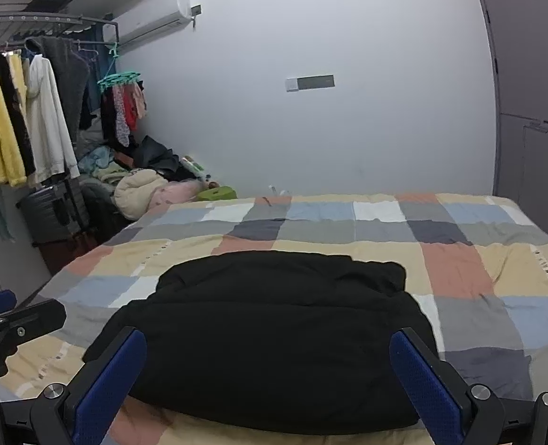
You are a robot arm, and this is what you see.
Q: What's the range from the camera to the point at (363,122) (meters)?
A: Roughly 1.900 m.
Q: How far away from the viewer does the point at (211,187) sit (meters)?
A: Roughly 2.301 m.
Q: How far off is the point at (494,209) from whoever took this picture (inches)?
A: Roughly 34.4 in.
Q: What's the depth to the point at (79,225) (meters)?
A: Roughly 1.749 m.
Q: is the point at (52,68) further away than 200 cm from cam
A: Nope.
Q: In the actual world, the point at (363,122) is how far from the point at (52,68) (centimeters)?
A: Roughly 201.1 cm.
